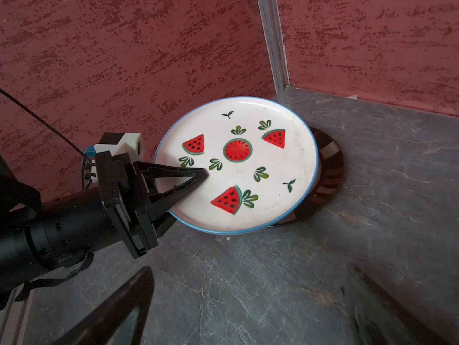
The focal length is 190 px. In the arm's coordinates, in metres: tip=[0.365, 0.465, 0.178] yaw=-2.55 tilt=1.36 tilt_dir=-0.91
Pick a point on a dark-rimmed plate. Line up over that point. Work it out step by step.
Dark-rimmed plate: at (329, 176)
Where the gripper would land: below the picture
Offset right in the picture ~ 0.095 m
Offset up in the picture ~ 0.177 m
Picture right, in the arm's axes = (cos(yaw), sin(yaw)) = (cos(-2.55), sin(-2.55)) = (-0.830, -0.558)
Picture up, in the arm's axes = (-sin(yaw), cos(yaw)) = (0.558, -0.830)
Move = offset right * picture right + offset up * picture up = 0.095 * (-0.830, -0.558) + 0.177 * (0.558, -0.830) = (0.020, -0.200) m
Target = tip + move = (0.365, 0.465) + (0.020, -0.200) = (0.385, 0.265) m
Distance to move = sqrt(0.020**2 + (-0.200)**2) = 0.201 m
Lined up before moving (within 0.02 m)? 0.201 >= 0.02, so no
